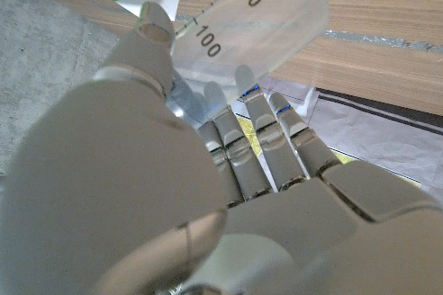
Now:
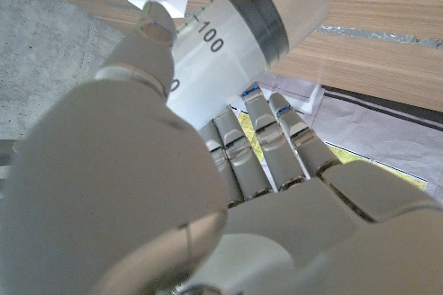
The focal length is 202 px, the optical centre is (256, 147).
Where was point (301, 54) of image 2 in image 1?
[296, 57]
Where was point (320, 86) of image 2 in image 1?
[315, 89]
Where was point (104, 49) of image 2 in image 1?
[98, 51]
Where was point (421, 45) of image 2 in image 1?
[412, 48]
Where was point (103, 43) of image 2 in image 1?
[96, 46]
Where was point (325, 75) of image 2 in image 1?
[319, 77]
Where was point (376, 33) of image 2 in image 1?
[368, 37]
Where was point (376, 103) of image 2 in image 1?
[371, 106]
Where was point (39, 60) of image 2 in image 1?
[30, 63]
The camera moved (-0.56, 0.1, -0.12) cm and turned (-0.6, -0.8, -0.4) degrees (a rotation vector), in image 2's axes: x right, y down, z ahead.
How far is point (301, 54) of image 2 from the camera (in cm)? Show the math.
In image 1: (296, 57)
Lens distortion: small, but non-square pixels can throw off triangulation
Depth by eye ≈ 40.0 cm
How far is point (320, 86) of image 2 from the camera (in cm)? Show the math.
In image 1: (315, 89)
Lens distortion: small, but non-square pixels can throw off triangulation
Depth by eye ≈ 54.7 cm
